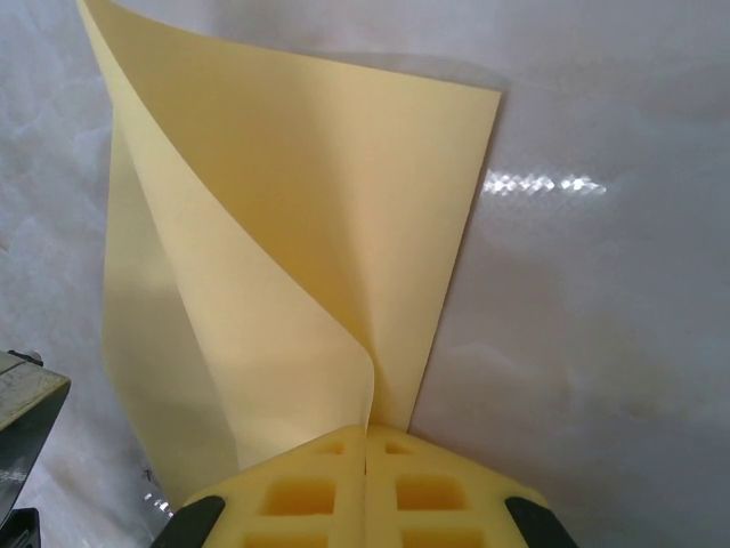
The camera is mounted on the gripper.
How far does the camera sit from the paper at <308, 228>? Measure in metres. 0.085
Depth to the spot at pixel <365, 114>, please. Measure in metres. 0.074
Guess how far the spot at pixel <704, 497> is from the lens. Measure in metres. 0.064
Looking at this photo, what's the depth of the spot at pixel <244, 114>? Measure in metres. 0.085
How far is it from the spot at pixel <365, 114> over to the paper at <308, 228>? Measure in metres. 0.023
How far is the spot at pixel <227, 328> from me, looking through this camera? Measure in metres. 0.101
